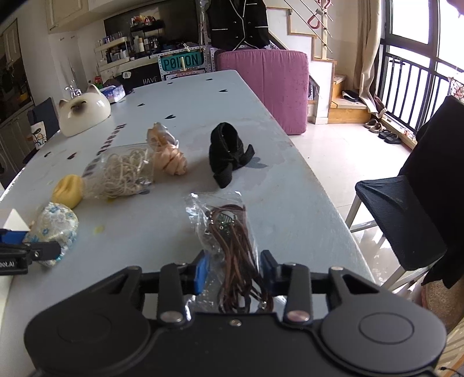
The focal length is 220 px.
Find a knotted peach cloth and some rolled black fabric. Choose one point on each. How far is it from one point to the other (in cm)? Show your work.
Knotted peach cloth: pixel (171, 159), depth ≈ 25.8 cm
Rolled black fabric: pixel (228, 151), depth ≈ 25.8 cm
Gap across the image ≈ 7.1 cm
Depth gap = 25.8 − 25.8 = 0.0 cm
Straight-line distance = √(gap across the image² + depth gap²) = √(7.1² + 0.0²) = 7.1 cm
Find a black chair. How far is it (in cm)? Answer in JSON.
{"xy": [400, 215], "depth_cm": 59.4}
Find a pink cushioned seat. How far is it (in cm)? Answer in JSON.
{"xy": [267, 87], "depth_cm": 154.7}
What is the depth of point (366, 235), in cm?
103.5
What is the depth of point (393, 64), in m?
1.552
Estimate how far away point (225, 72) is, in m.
0.793
